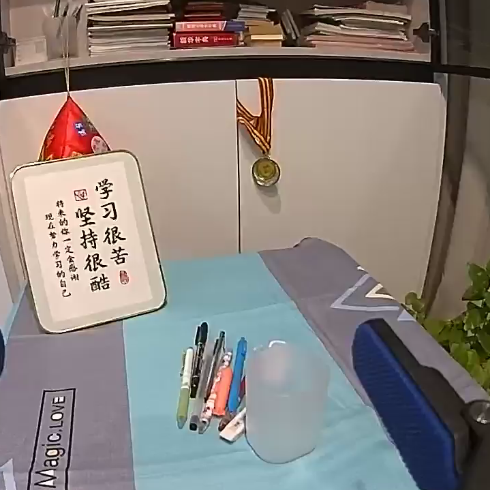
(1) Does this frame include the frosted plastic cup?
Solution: yep
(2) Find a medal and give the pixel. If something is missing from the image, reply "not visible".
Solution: <267, 170>
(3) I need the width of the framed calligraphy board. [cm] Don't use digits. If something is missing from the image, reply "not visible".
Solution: nineteen centimetres
